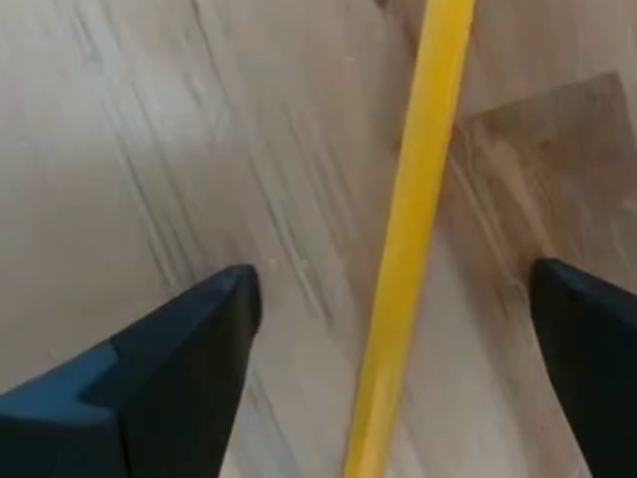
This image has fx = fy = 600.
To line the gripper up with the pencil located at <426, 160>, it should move 5 mm right and 26 mm up.
